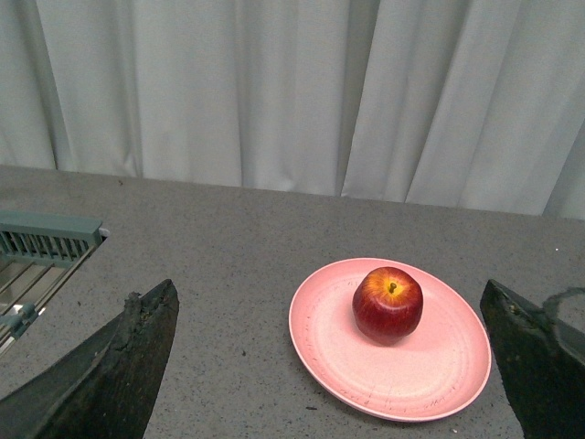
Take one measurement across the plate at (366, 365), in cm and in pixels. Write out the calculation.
Physical size ≈ 22.4 cm
Opposite edges: (295, 292), (484, 387)
Size in pixels = √((484 - 295)² + (387 - 292)²) = 212 px
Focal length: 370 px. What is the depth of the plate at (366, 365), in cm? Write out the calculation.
Depth = focal length × physical size / size in pixels = 370 × 22.4 / 212 = 39.1 cm
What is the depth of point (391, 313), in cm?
38.6
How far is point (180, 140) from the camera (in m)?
0.717
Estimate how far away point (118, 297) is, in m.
0.480
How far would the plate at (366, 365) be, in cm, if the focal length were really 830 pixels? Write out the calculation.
Depth = focal length × physical size / size in pixels = 830 × 22.4 / 212 = 87.7 cm
